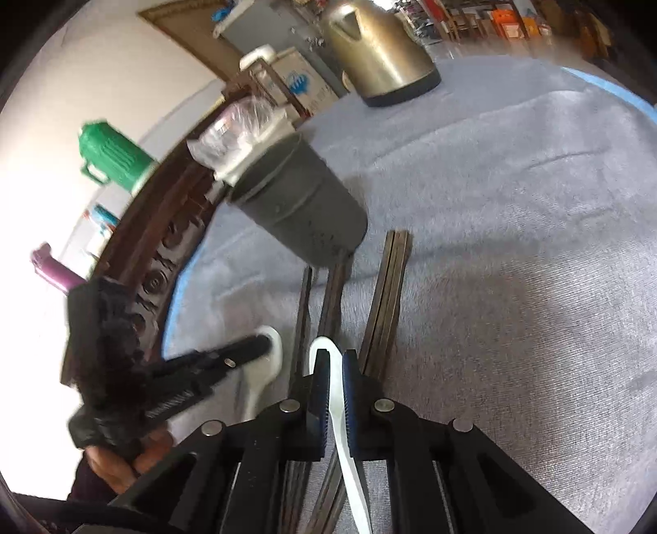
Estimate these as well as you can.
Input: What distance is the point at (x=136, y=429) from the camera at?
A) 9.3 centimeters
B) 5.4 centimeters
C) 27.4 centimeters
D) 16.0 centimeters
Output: A
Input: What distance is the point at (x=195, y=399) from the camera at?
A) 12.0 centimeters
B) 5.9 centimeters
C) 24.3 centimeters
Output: A
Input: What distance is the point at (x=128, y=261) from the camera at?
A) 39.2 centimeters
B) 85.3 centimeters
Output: A
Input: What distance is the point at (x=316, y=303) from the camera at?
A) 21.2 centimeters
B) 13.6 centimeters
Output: A
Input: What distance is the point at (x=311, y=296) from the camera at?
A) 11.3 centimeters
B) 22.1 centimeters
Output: B
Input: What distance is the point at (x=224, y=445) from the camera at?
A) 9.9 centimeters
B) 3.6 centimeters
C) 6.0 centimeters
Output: C
